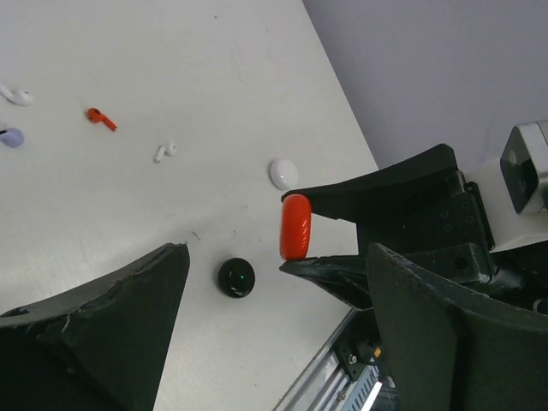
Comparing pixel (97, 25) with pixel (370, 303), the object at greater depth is pixel (97, 25).
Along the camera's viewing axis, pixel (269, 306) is 447 millimetres out.
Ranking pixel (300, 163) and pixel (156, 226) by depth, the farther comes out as pixel (300, 163).
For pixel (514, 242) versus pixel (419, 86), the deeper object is pixel (419, 86).
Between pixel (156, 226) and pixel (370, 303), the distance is 239 millimetres.
